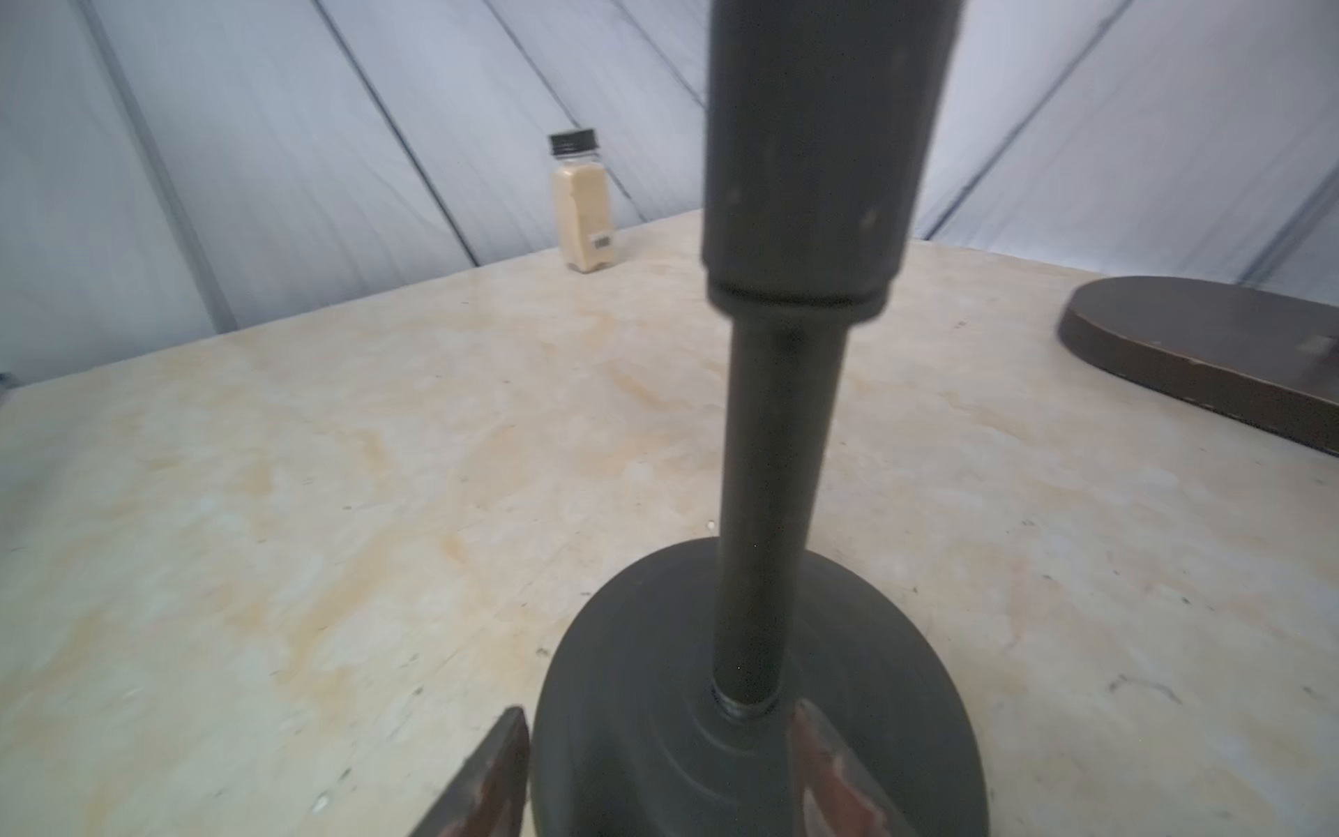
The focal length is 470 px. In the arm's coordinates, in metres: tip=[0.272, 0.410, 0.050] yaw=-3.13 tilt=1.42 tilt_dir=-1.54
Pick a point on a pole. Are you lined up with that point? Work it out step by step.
Pole: pixel (778, 471)
Spot straight below the gripper: (670, 761)
Error right in the image: about 0.020 m
Error up in the image: about 0.008 m
Image right, in the arm's axes = (cos(yaw), sin(yaw)) = (cos(-3.13), sin(-3.13)) = (-1.000, -0.012)
Image up, in the arm's axes = (-sin(yaw), cos(yaw)) = (0.012, -1.000)
Move = error right * image right + error up * image up = 0.020 * (-1.000, -0.012) + 0.008 * (0.012, -1.000) = (-0.020, -0.008) m
New position = tip + move = (0.272, 0.410) + (-0.020, -0.008) = (0.252, 0.402) m
Length of the move = sqrt((-0.020)^2 + (-0.008)^2) = 0.022 m
Lined up (within 0.02 m)? 0.022 >= 0.02, so no
